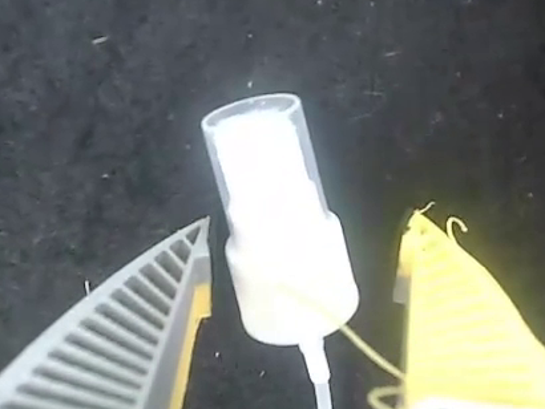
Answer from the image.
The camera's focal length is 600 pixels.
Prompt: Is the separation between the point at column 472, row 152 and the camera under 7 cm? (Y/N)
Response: N.

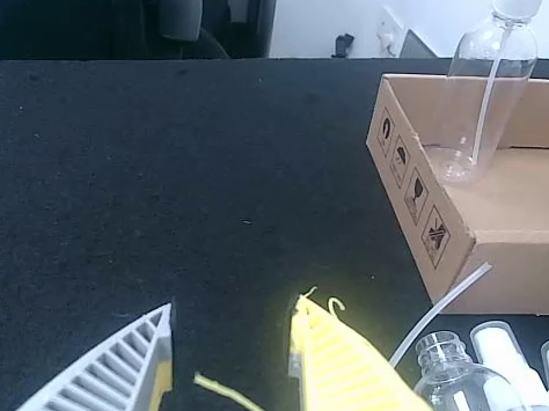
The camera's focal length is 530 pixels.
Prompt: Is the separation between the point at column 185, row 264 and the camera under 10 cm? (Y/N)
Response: N.

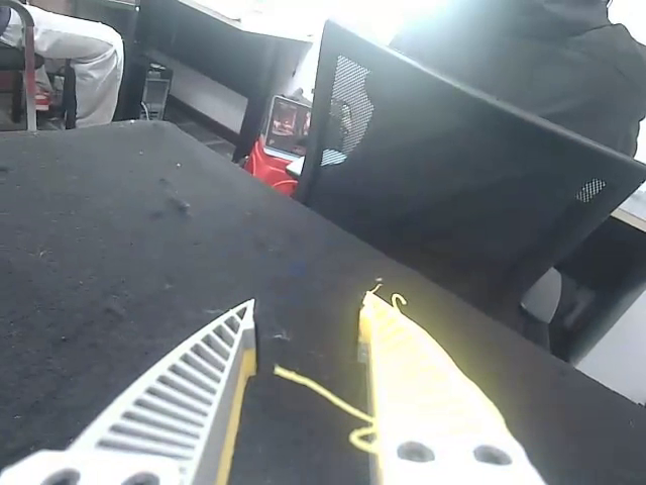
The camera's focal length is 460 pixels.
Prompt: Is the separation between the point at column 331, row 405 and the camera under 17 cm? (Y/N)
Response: N.

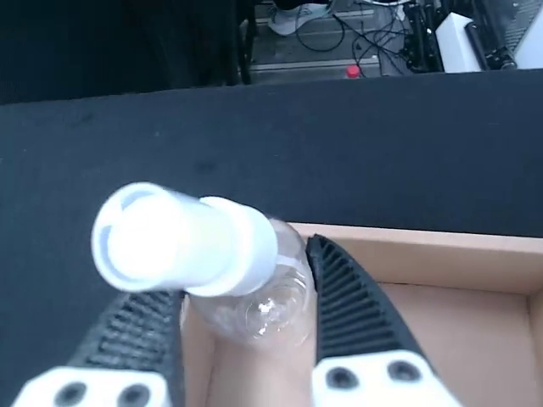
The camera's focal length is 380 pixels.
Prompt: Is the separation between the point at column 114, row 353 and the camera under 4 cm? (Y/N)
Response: N.

